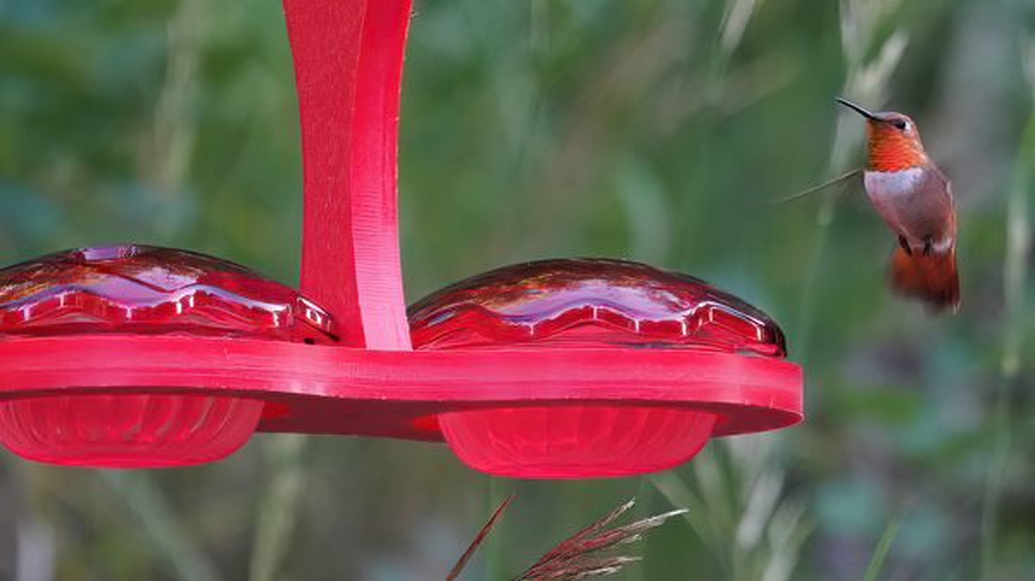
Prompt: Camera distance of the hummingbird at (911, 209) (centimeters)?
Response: 53.3

